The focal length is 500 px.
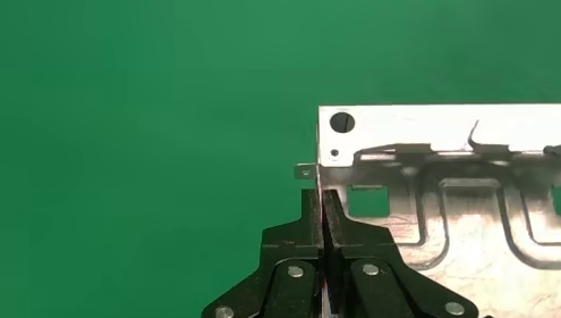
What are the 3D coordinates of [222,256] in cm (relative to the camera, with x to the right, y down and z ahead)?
(-2.8, 4.8, 24.1)

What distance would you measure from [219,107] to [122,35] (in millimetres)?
60

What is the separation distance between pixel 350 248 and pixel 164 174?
14.5cm

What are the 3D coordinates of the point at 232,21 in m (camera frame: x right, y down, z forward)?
(-0.024, -0.071, 0.263)

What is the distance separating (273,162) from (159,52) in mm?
80

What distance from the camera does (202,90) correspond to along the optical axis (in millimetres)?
255

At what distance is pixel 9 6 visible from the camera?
255 mm

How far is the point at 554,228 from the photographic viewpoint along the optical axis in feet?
0.554

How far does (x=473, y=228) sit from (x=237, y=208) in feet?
0.382

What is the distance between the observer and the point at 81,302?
23.3 cm

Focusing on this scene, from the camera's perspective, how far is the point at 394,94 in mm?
263

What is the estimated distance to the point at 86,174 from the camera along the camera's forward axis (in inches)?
9.58

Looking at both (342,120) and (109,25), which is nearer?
(342,120)

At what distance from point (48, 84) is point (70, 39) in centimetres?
2.5

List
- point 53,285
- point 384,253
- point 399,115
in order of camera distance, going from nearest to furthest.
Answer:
point 384,253 → point 399,115 → point 53,285

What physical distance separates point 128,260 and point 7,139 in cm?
8.3

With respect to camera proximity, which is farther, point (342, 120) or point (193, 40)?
point (193, 40)

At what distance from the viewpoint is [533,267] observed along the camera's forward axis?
6.44 inches

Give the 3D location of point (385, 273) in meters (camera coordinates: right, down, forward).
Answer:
(0.024, 0.026, 0.110)

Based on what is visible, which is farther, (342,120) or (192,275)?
(192,275)

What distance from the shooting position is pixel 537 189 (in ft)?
0.571

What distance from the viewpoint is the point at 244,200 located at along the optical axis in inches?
9.70

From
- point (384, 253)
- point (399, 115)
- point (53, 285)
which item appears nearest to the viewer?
point (384, 253)
